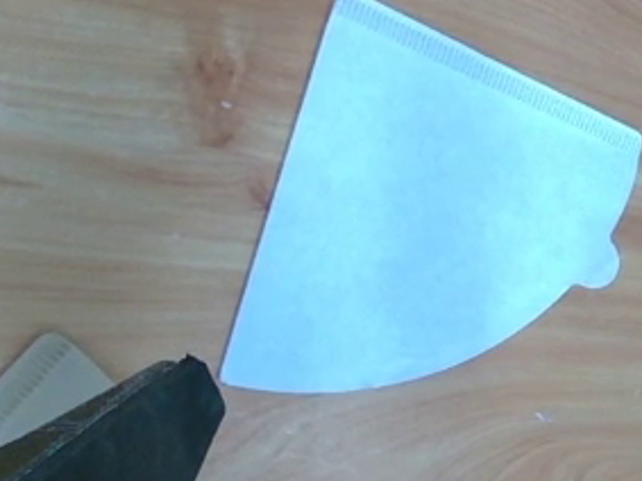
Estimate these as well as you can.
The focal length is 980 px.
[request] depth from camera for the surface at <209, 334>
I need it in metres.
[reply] 0.280 metres
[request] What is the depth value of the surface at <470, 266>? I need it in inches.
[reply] 12.0 inches
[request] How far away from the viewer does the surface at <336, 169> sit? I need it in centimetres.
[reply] 29.0 centimetres
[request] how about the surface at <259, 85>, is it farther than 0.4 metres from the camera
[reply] no
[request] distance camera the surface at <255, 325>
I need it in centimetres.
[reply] 28.3 centimetres
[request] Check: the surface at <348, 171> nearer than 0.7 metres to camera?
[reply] yes
